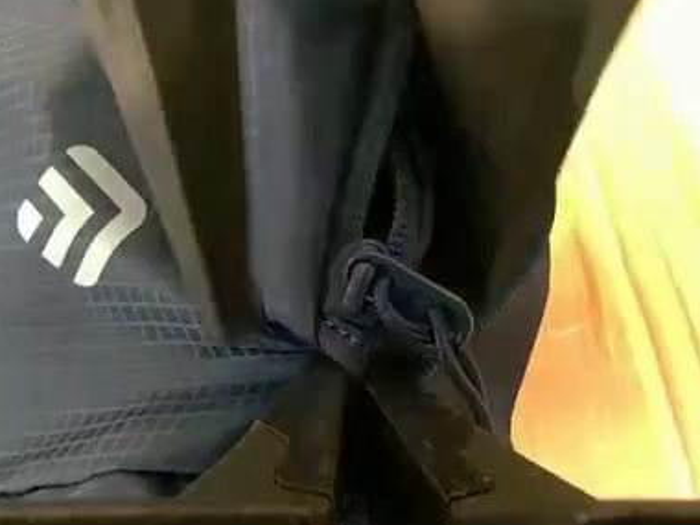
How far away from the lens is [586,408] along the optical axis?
7.56 inches

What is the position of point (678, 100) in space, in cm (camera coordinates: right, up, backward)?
(12.2, 6.0, -23.4)

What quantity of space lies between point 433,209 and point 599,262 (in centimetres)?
12.8

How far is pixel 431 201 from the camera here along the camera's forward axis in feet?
0.346

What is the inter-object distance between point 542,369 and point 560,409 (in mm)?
14

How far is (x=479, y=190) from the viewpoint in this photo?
100mm

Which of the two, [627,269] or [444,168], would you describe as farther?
[627,269]

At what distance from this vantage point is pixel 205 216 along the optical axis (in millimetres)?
89

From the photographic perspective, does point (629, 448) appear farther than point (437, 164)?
Yes

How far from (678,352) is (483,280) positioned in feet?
0.398

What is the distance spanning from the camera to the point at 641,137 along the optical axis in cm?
23.0

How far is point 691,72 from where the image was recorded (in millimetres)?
238

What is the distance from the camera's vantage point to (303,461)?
0.210 ft

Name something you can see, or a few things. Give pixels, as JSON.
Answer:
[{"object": "white chevron logo", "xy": [78, 212]}]

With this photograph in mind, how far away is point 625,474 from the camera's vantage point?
0.598ft

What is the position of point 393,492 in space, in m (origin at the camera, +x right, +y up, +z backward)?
(0.005, -0.030, -0.077)

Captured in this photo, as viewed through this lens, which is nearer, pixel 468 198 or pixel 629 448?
pixel 468 198

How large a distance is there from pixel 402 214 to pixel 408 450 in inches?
1.72
